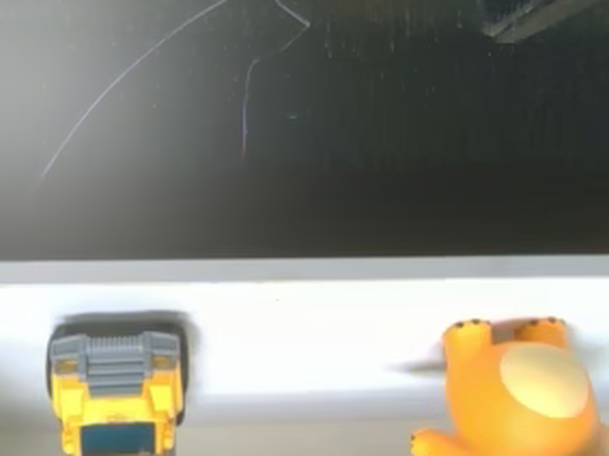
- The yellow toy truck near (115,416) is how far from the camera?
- 28.7 centimetres
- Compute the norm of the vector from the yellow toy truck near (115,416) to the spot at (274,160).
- 16.2 centimetres
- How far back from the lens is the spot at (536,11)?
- 9.6 centimetres
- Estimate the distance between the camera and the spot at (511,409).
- 33.6 centimetres
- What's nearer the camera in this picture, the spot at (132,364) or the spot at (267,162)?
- the spot at (132,364)
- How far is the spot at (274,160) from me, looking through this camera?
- 38.1 centimetres
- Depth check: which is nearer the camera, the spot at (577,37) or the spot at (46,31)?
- the spot at (46,31)
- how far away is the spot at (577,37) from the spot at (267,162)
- 15.7 centimetres
